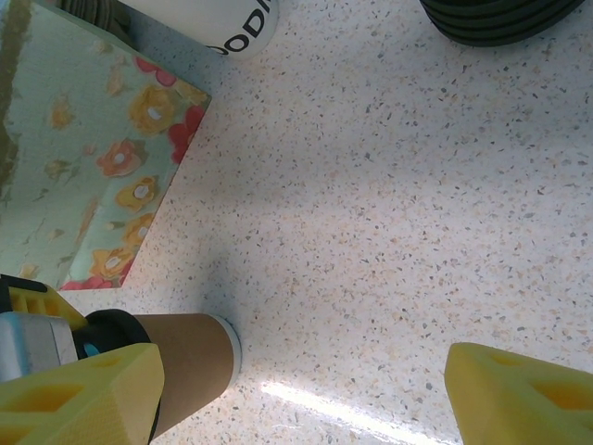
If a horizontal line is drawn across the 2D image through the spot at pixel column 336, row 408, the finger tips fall above it.
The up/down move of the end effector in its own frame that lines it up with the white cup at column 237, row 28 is 8.5cm up.
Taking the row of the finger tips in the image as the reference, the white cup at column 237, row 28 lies above it.
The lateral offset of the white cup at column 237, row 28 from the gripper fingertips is 4.6cm to the left.
